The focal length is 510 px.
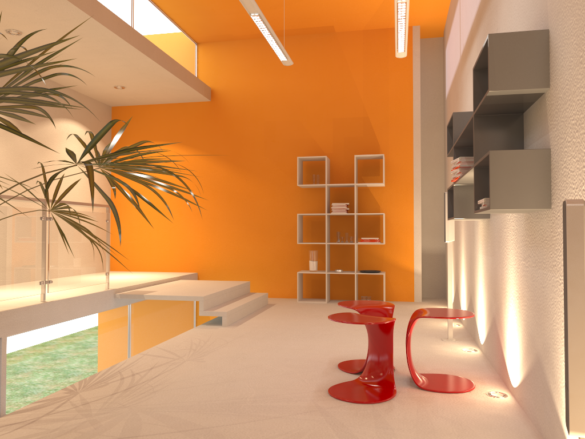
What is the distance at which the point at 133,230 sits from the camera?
7.90 meters

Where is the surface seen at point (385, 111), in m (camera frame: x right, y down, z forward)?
(1.31, -1.53, 7.15)

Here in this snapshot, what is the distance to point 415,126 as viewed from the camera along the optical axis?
23.2 feet

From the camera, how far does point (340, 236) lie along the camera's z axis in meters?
6.98

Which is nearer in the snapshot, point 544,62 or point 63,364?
point 544,62

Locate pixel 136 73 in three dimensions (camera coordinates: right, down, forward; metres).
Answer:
(-1.95, -1.83, 6.36)

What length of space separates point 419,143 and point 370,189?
922 mm

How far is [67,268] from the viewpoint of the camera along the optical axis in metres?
4.70

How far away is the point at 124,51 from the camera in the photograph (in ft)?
18.3

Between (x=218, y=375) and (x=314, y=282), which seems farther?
(x=314, y=282)

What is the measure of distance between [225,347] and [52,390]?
168 cm

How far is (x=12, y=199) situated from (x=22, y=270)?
0.58 metres

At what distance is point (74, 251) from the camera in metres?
4.81

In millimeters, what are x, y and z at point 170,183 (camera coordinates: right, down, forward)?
(-777, -227, 3228)

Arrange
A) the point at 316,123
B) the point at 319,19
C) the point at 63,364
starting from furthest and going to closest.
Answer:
1. the point at 316,123
2. the point at 319,19
3. the point at 63,364

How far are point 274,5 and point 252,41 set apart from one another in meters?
1.18

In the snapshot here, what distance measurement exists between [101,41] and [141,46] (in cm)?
45

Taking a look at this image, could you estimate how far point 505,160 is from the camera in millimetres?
2244

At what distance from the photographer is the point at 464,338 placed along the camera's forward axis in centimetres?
459

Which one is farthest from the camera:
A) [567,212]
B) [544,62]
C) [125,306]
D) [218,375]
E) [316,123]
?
[316,123]

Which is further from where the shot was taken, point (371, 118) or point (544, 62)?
point (371, 118)

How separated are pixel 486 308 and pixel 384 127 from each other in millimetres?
3849

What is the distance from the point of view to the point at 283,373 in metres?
3.43
